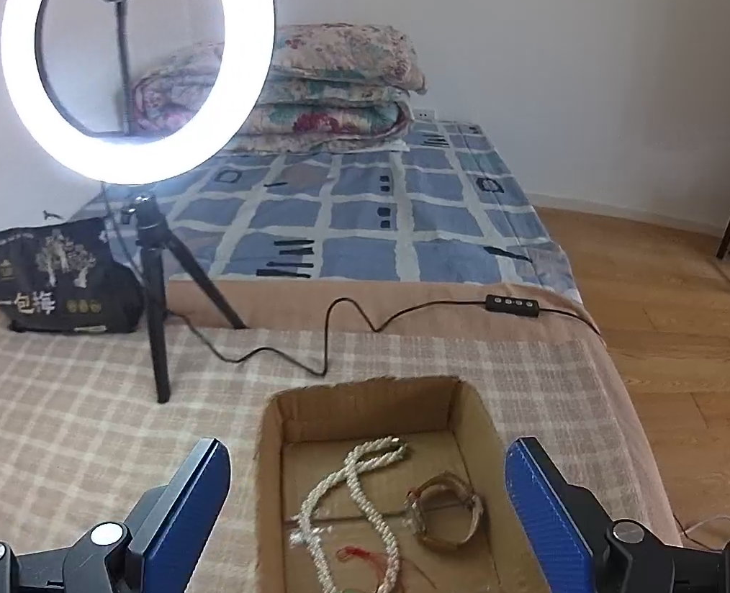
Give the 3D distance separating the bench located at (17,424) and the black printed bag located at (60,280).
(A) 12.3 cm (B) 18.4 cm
B
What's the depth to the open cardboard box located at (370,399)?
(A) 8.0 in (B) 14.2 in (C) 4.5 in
B
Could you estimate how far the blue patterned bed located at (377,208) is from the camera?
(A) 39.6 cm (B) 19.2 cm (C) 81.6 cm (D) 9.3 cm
C
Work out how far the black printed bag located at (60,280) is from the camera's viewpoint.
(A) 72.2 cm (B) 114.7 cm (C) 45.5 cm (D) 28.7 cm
C
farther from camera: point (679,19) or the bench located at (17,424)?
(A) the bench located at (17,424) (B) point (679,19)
B
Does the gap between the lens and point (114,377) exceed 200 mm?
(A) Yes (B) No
A
